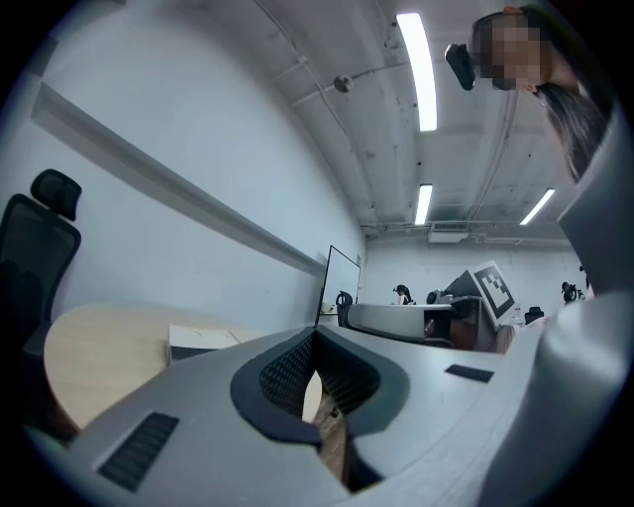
What is the distance between the surface at 444,168 and the surface at 356,249, measured point to point?
about 2.36 metres
Need depth of the surface at 444,168 from the camera.
about 1.98 metres
Now determine: the surface at 240,219 or the surface at 266,288, which is farther from the camera?
the surface at 266,288
How far back from the lens is the surface at 266,176?
about 1.18 metres
How much extra depth does the surface at 356,249 have over the surface at 351,265?
about 0.92 metres
